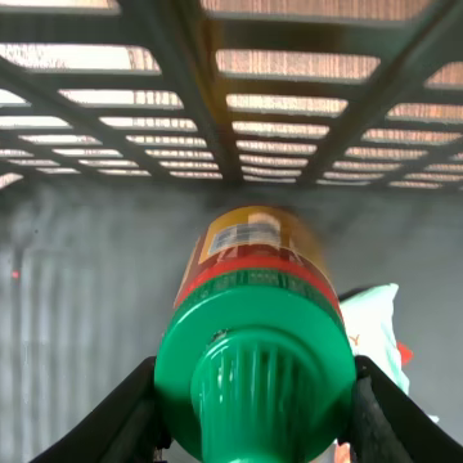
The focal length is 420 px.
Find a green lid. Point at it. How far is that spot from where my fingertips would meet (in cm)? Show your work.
Where the fingertips would meet: at (254, 379), depth ≈ 9.5 cm
Green lid: at (255, 360), depth ≈ 7.3 cm
Ahead = object depth - fingertip depth = 7.3 - 9.5 = -2.2 cm
Right of the fingertips ≈ 0.0 cm
Down from the fingertips ≈ -1.1 cm
Total distance = sqrt(ahead^2 + right^2 + down^2) = sqrt((-2.2)^2 + 0.0^2 + (-1.1)^2) = 2.5 cm
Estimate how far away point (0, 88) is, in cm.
8.6
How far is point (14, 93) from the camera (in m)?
0.089
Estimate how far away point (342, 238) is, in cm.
23.2
